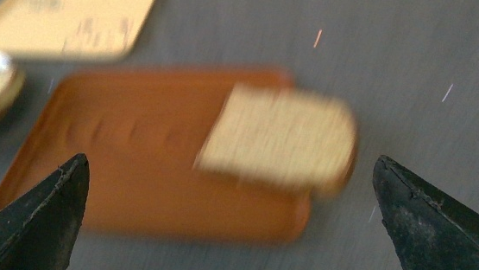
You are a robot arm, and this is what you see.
Is the bread located at (x=287, y=139) sitting left or right of the fingertips?
right
Is the gripper going to be short of the bread located at (x=287, y=139) even after moving 400 mm in the direction it points? Return a boolean.
false
